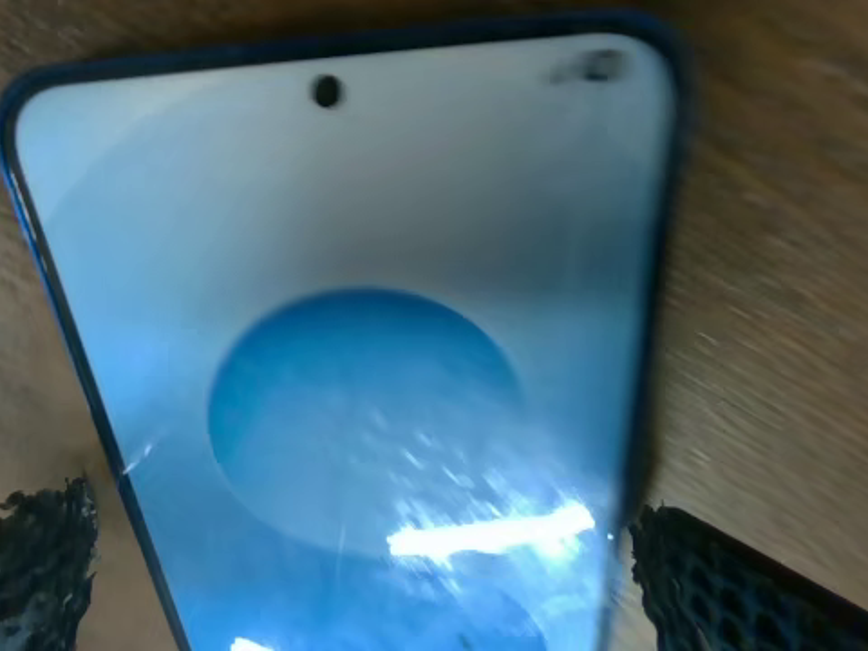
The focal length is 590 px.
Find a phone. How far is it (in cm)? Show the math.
Location: (342, 217)
Edges: (68, 340), (650, 329)
Span in pixels = √((650 − 68)² + (340 − 329)²) = 582 px
True span ≈ 9.1 cm
Distance = focal length × true span ÷ span in pixels = 590 × 9.1 ÷ 582 = 9.2 cm
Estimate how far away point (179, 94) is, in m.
0.08
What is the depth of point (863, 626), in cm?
6.5
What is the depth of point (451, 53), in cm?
7.5
